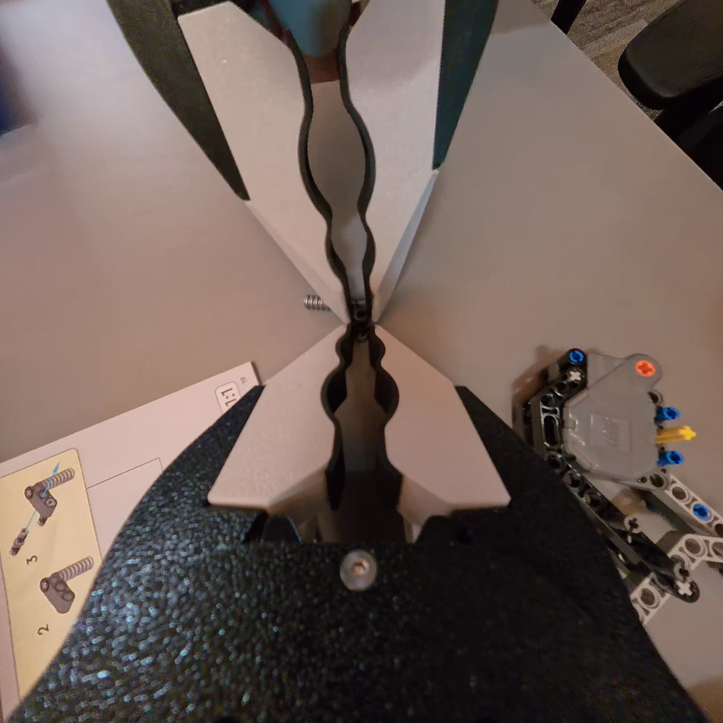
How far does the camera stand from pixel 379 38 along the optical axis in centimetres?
7.5

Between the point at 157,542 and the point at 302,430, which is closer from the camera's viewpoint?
the point at 157,542

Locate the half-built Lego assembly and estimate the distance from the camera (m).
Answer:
(610,422), 0.113 m

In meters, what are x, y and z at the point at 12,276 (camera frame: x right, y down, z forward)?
(-0.181, -0.044, 0.157)

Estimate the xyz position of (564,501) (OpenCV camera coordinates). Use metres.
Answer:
(0.043, 0.030, 0.064)

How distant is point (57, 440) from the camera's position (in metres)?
0.138

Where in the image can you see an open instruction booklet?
(117, 450)

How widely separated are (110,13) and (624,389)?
0.374m

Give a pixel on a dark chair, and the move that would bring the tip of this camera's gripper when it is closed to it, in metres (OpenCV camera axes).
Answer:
(673, 51), offset (0.260, -0.245, 0.100)

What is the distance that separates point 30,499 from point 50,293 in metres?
0.099

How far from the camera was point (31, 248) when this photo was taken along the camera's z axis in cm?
16.2

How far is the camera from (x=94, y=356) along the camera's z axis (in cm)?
14.8

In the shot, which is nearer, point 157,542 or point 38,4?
point 157,542

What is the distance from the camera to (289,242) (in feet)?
0.348

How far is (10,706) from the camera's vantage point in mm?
115

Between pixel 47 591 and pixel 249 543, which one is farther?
pixel 47 591

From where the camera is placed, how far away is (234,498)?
64mm

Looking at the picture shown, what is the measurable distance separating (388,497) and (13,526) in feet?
0.552

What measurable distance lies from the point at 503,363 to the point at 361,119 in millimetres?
118

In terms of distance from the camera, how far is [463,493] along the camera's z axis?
0.216 ft
